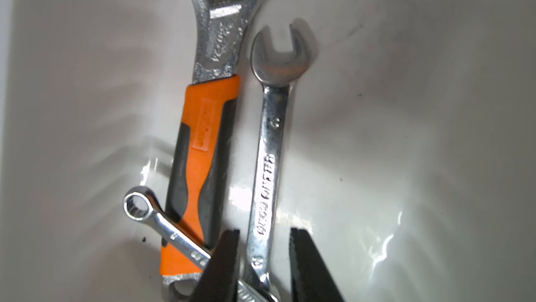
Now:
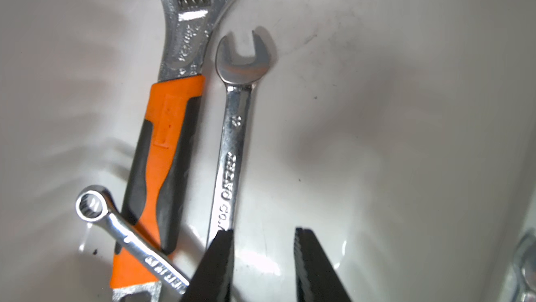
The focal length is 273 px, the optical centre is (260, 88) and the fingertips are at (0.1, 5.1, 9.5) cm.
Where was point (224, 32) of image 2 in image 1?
[259, 27]
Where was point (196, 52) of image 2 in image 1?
[230, 52]
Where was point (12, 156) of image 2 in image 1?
[60, 170]
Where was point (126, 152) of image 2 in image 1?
[166, 150]
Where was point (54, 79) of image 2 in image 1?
[90, 91]
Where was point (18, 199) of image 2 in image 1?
[71, 202]
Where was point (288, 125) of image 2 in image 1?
[329, 123]
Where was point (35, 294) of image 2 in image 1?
[96, 280]
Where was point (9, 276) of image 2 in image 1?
[74, 266]
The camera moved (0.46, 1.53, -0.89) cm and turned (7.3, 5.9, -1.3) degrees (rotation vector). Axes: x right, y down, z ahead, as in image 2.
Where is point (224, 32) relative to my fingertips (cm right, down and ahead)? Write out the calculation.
Match in image 1: (259, 27)
Lens distortion: small
With the camera's turn undone = (259, 27) rotated by (-7.3, -5.9, 1.3) degrees = (232, 62)
Disparity in y = 62 - 32 = 30 px
Pixels from centre = 62 - 88 = -26 px
Depth = (focal length × move down - pixels from centre × move ahead) / disparity = (273 × 1.53 - (-26) × (-0.89)) / 30 = (417.69 - 23.14) / 30 = 394.55 / 30 = 13.2 cm
Right of the camera ≈ -1.7 cm
Down from the camera ≈ -2.5 cm
Offset = (right, down, depth) - fingertips = (-1.7, -2.5, 13.2) - (0.1, 5.1, 9.5) = (-1.8, -7.6, 3.7) cm
Between the fingers? no
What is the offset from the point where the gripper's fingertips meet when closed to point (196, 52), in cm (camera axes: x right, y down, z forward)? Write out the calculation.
Match in image 1: (230, 52)
Lens distortion: small
With the camera's turn undone = (230, 52) rotated by (-7.3, -5.9, 1.3) degrees = (202, 86)
Disparity in y = 86 - 52 = 34 px
Pixels from centre = 86 - 88 = -2 px
Depth = (focal length × move down - pixels from centre × move ahead) / disparity = (273 × 1.53 - (-2) × (-0.89)) / 34 = (417.69 - 1.78) / 34 = 415.91 / 34 = 12.2 cm
Right of the camera = (x - centre x) × depth / focal length = (196 - 260) × 12.2 / 273 = -2.9 cm
Down from the camera = (y - centre y) × depth / focal length = (52 - 88) × 12.2 / 273 = -1.6 cm
Offset = (right, down, depth) - fingertips = (-2.9, -1.6, 12.2) - (0.1, 5.1, 9.5) = (-3.0, -6.7, 2.7) cm
Between the fingers? no
